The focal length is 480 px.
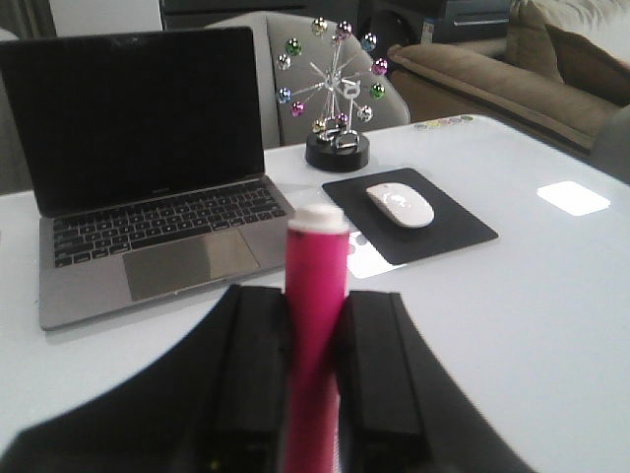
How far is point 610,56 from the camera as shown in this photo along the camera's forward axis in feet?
4.17

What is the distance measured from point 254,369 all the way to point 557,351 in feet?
1.51

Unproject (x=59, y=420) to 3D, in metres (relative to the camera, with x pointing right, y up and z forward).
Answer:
(-0.035, -0.028, 0.067)

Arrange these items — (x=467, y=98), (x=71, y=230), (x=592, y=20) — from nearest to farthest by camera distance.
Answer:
(x=71, y=230), (x=467, y=98), (x=592, y=20)

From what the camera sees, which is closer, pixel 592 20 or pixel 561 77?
pixel 561 77

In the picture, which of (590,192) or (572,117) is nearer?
(590,192)

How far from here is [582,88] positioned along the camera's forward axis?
137.2 centimetres

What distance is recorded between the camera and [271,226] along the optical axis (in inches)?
23.96

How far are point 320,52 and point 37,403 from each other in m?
0.77

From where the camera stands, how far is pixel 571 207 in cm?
69.1

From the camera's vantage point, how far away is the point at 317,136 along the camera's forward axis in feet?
2.57

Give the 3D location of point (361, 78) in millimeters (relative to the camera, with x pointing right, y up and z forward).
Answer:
(91, 269, 958)

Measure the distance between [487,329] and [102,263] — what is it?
41.5cm

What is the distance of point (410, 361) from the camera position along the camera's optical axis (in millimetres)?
89

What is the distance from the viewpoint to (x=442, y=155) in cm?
82.0

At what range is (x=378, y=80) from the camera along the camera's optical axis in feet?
3.14

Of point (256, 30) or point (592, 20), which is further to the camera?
point (592, 20)

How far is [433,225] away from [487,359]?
21.8cm

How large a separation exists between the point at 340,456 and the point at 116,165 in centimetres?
60.6

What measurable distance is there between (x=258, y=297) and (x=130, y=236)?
0.51 meters

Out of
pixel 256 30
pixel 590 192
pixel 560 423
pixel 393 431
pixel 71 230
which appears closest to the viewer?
pixel 393 431

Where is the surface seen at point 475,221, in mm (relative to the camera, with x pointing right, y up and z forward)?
(214, -9, 649)

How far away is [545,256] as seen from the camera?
1.937 ft
